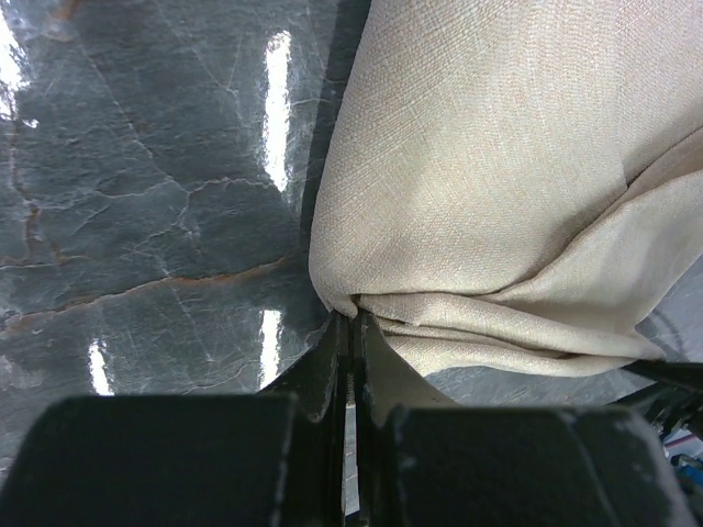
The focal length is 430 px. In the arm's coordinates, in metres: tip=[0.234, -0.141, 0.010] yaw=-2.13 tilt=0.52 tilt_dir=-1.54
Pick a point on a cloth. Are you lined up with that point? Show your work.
Cloth: pixel (509, 209)
Spot straight below the gripper: (348, 312)
Gap right in the picture ≈ 0.062 m
Gap up in the picture ≈ 0.029 m
Picture right, in the arm's axes = (cos(yaw), sin(yaw)) = (cos(-2.13), sin(-2.13)) = (-0.531, -0.848)
Picture up, in the arm's axes = (-sin(yaw), cos(yaw)) = (0.848, -0.531)
Move = gap right × picture right + gap up × picture up = 0.062 × (-0.531, -0.848) + 0.029 × (0.848, -0.531) = (-0.008, -0.068) m
New position = tip + move = (0.234, -0.141) + (-0.008, -0.068) = (0.226, -0.209) m
Distance to move = √((-0.008)² + (-0.068)²) = 0.068 m
Lined up (within 0.02 m)? 0.068 ≥ 0.02, so no
